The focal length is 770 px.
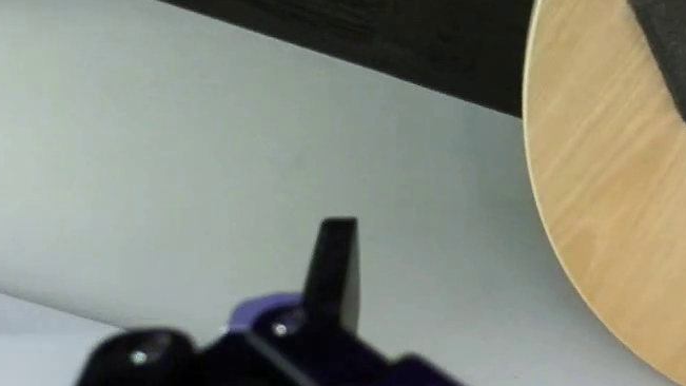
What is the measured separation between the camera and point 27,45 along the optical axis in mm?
1074

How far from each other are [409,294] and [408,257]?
0.07 meters

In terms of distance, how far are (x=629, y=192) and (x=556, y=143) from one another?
0.265 ft

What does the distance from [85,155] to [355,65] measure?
55.5cm

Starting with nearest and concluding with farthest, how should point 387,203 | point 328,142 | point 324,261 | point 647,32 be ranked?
point 324,261 → point 647,32 → point 387,203 → point 328,142

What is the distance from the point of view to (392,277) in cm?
84.4

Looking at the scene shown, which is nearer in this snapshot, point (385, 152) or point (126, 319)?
point (126, 319)

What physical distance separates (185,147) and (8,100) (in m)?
0.20

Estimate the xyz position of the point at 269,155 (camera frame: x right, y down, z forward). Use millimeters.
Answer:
(-92, -48, 997)

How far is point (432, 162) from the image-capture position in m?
1.11

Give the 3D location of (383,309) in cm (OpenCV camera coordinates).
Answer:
(4.2, 11.9, 79.4)

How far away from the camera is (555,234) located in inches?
27.18

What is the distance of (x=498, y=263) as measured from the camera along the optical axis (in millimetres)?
929

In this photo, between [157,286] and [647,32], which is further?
[157,286]

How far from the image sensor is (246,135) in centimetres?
102.3

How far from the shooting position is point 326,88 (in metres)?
1.21

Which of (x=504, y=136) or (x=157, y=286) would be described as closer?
(x=157, y=286)

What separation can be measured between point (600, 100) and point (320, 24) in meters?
0.83

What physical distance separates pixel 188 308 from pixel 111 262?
88 millimetres

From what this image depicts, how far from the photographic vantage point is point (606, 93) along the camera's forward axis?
620 millimetres

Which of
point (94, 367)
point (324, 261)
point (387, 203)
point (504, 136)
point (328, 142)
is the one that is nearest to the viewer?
point (94, 367)

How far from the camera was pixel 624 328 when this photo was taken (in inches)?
28.72

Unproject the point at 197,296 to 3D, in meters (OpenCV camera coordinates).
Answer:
(-0.132, 0.095, 0.736)
